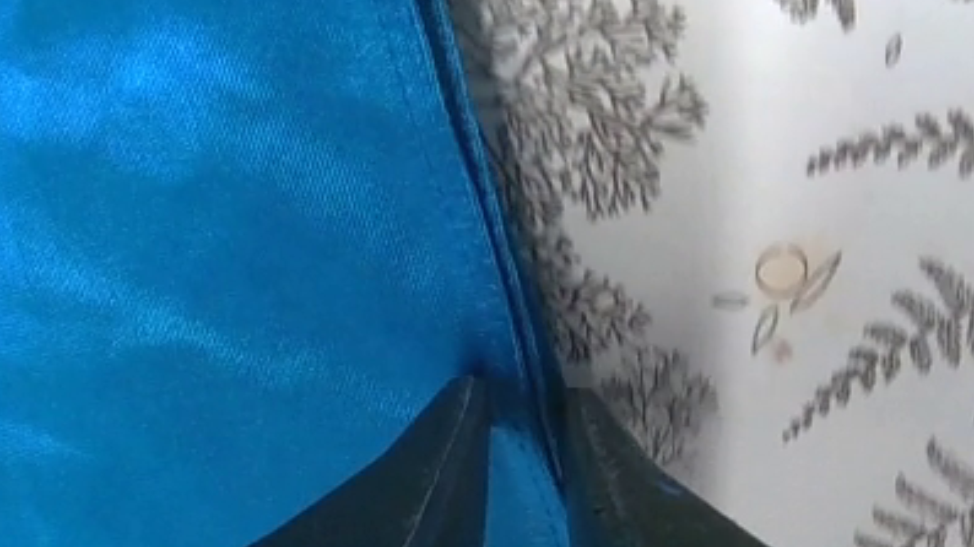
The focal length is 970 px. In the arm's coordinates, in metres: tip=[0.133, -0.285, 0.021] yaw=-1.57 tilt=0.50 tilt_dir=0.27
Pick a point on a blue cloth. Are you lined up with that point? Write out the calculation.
Blue cloth: pixel (136, 219)
Going straight down, the gripper lands at: (523, 404)
Gap right in the image ≈ -0.060 m
Gap up in the image ≈ 0.027 m
Image right, in the arm's axes = (cos(yaw), sin(yaw)) = (cos(-1.57), sin(-1.57)) = (0.001, -1.000)
Image up, in the arm's axes = (-sin(yaw), cos(yaw)) = (1.000, 0.001)
Move = gap right × image right + gap up × image up = -0.060 × (0.001, -1.000) + 0.027 × (1.000, 0.001) = (0.027, 0.060) m
Target = tip + move = (0.133, -0.285) + (0.027, 0.060) = (0.160, -0.225) m
Distance to move = √(0.027² + 0.060²) = 0.066 m
Lined up (within 0.02 m)? 0.066 ≥ 0.02, so no
